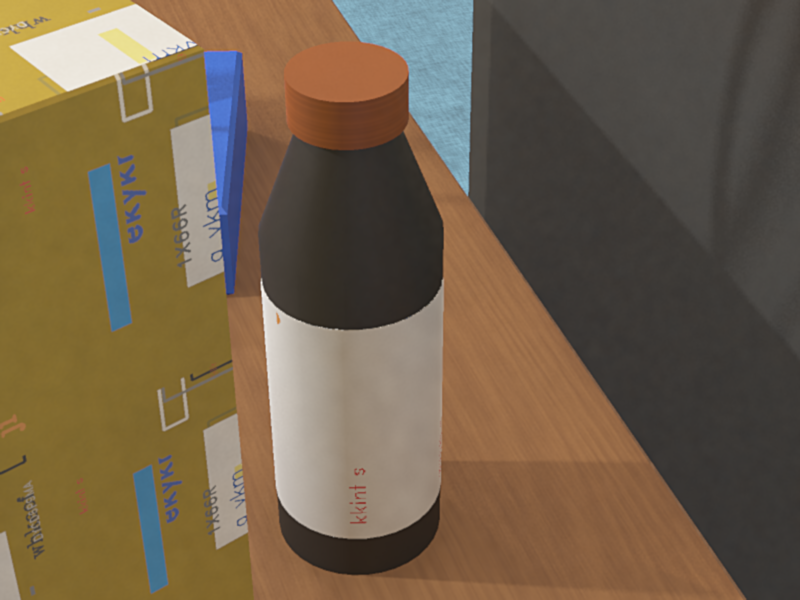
<question>Verify: width of the bottle near <353, 317> > 2 centimetres? Reply YES or NO.</question>
<answer>YES</answer>
<question>Report the depth value at the bottle near <353, 317>. I need it in centimetres.</question>
<answer>38.9</answer>
